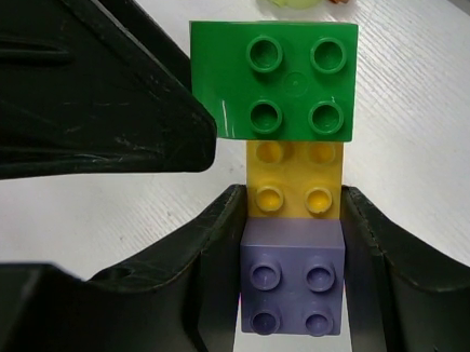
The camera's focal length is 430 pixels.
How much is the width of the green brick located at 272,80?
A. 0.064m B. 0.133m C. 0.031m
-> C
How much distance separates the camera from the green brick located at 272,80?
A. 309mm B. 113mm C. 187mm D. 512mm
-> B
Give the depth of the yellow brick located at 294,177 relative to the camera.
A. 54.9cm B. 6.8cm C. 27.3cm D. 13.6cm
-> D
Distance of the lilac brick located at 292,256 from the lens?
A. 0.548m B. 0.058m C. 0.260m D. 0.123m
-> D
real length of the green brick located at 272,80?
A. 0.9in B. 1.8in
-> B
